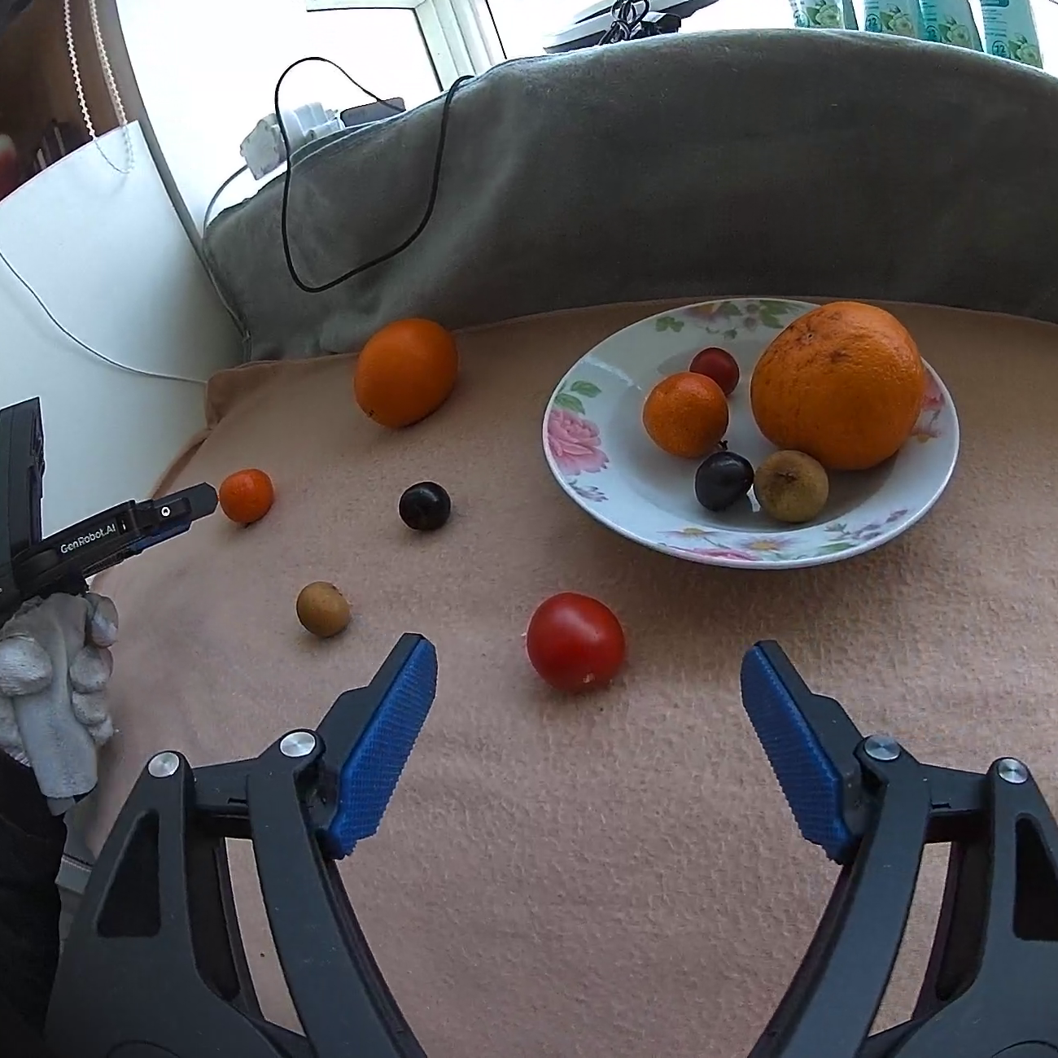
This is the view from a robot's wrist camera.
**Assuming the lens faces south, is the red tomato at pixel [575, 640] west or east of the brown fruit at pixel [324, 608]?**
west

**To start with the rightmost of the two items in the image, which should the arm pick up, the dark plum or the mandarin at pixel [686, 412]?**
the mandarin

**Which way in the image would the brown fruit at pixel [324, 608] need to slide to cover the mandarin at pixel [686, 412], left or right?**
right

